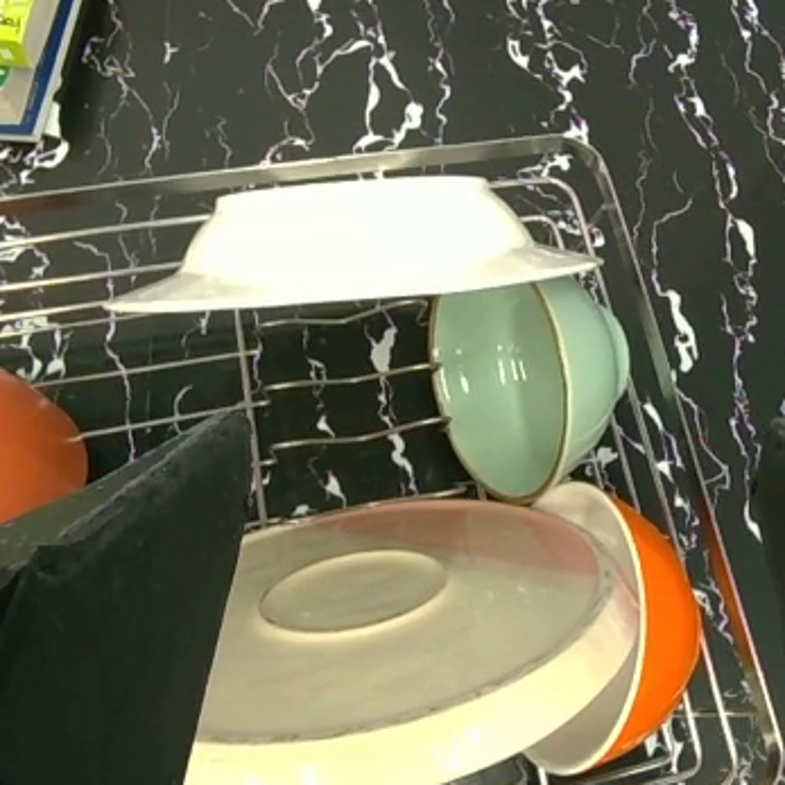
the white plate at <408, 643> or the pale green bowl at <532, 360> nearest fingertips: the white plate
